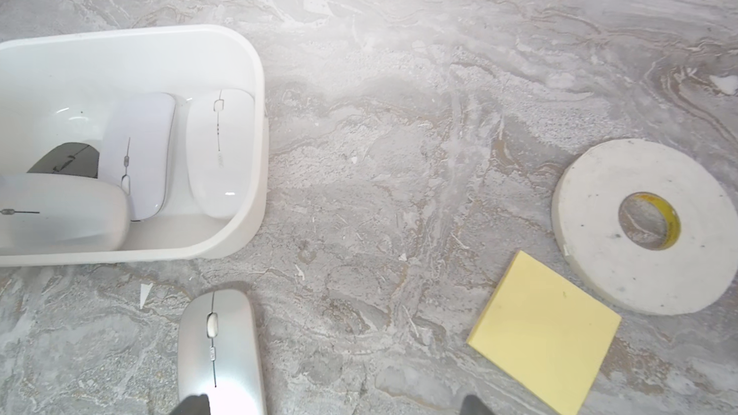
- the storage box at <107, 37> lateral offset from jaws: Left by 17.8 cm.
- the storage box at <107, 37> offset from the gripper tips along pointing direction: 22.8 cm.
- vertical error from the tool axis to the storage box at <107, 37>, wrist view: Up by 9.0 cm.
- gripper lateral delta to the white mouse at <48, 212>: Left by 20.0 cm.
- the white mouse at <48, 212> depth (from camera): 23.3 cm.
